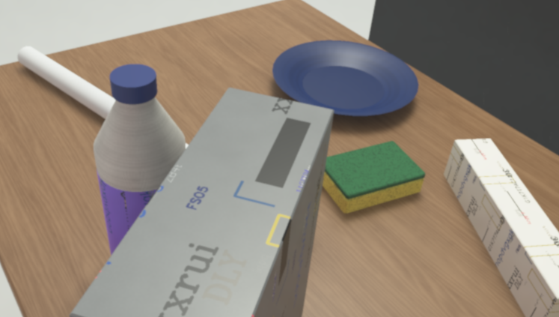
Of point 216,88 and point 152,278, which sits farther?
point 216,88

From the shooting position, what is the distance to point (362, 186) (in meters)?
0.542

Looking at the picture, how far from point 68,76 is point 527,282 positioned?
0.525 meters

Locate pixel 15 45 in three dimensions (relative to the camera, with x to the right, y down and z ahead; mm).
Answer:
(-965, -413, 2061)

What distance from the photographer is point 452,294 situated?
48.1 cm

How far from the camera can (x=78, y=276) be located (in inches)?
18.41

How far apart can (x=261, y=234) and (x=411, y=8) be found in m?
0.861

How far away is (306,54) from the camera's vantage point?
762 millimetres

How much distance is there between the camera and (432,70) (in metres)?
1.025

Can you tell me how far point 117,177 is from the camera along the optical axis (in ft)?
1.267

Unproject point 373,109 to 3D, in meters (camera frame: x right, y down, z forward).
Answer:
(0.111, -0.059, 0.678)

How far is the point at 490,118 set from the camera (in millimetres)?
697

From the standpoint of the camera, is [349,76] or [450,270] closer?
[450,270]

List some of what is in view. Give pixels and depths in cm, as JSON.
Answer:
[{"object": "plate", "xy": [345, 77], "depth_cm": 74.2}, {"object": "sponge", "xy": [371, 176], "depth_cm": 55.5}, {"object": "box", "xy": [519, 238], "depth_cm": 47.3}]

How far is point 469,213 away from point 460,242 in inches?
1.48

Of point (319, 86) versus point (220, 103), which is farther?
point (319, 86)

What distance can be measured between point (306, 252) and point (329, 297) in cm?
11.7

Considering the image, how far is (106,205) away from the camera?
1.361ft
